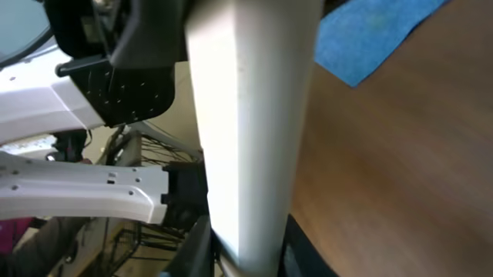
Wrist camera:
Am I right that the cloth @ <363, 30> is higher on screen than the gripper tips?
yes
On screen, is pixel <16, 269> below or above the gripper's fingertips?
below
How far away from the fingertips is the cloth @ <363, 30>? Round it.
approximately 45 centimeters
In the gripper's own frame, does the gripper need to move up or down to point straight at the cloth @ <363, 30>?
up
